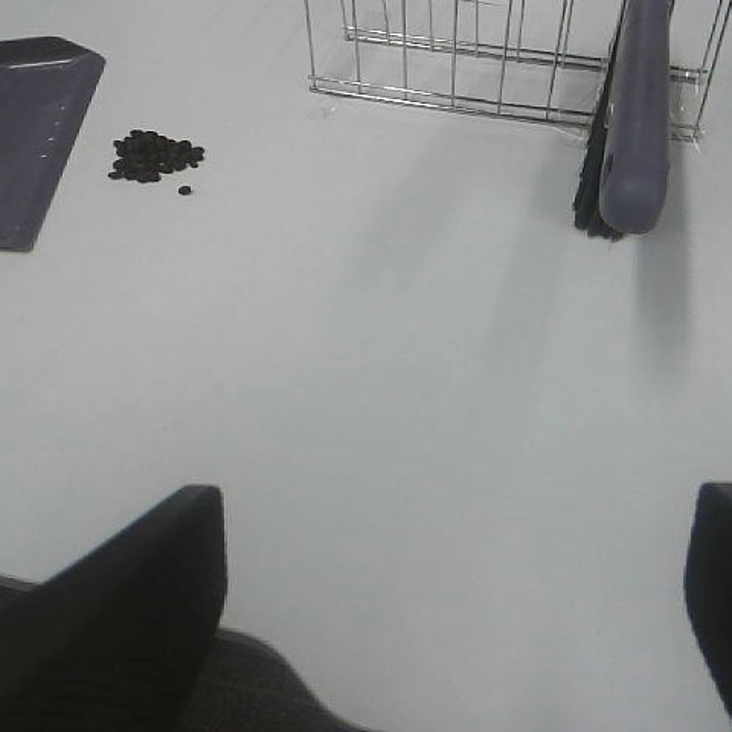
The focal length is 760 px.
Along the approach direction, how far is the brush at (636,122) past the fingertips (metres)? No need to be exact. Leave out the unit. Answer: 0.25
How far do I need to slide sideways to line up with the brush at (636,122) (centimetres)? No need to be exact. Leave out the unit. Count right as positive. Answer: 9
